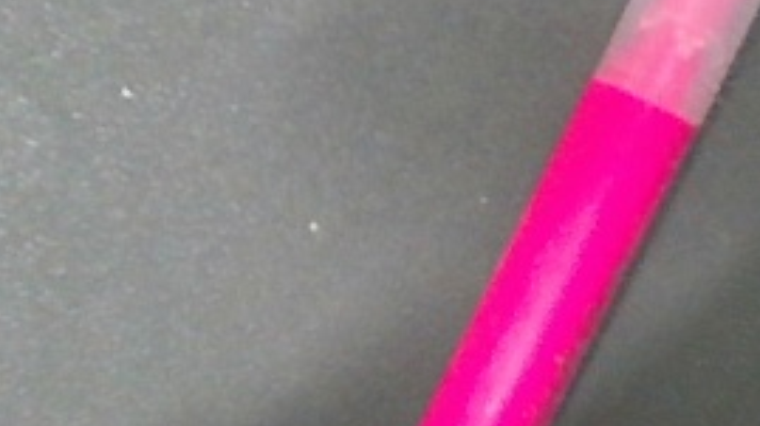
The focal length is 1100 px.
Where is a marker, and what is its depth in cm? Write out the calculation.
Pixel: (546, 342)
Opposite edges: (495, 265), (604, 318)
Span in the image = √((604 - 495)² + (318 - 265)²) = 121 px
Actual span ≈ 1.6 cm
Depth = focal length × actual span / span in the image = 1100 × 1.6 / 121 = 14.5 cm
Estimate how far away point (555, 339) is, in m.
0.14
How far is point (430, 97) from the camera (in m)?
0.15
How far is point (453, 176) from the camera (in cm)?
14.8
